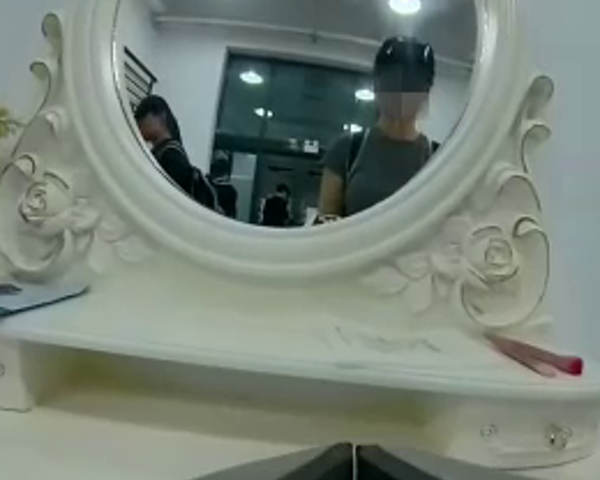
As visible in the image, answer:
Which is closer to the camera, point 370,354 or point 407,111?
point 370,354

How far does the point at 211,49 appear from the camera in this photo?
0.39m

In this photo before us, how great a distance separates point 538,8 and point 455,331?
1.506 ft

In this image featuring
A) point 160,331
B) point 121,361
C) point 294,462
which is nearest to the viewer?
point 294,462

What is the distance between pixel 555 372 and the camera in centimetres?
24.2

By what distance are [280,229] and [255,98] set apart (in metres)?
0.16

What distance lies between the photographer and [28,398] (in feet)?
0.85

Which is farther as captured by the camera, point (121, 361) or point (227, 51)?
point (227, 51)

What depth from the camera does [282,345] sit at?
0.28 m

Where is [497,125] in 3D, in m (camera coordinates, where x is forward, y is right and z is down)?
(0.336, 0.209, -0.129)

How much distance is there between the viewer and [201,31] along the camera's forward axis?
0.39 metres

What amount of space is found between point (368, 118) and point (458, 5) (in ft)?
0.66

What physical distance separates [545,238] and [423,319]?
0.17m

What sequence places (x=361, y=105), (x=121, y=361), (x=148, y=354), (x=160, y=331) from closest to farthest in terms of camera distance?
(x=148, y=354) < (x=160, y=331) < (x=121, y=361) < (x=361, y=105)

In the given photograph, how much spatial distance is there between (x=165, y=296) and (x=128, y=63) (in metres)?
0.28

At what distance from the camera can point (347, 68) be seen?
388 millimetres

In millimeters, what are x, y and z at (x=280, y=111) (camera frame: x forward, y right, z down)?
(390, -24, -145)

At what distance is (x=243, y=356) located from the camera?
24.6cm

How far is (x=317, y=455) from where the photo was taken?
0.09 m

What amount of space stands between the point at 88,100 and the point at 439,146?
0.38 m

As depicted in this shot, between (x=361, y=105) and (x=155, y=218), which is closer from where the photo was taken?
(x=155, y=218)

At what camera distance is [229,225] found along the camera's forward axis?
0.35 m

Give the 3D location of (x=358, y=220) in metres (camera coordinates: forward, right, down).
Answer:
(0.343, 0.058, -0.020)
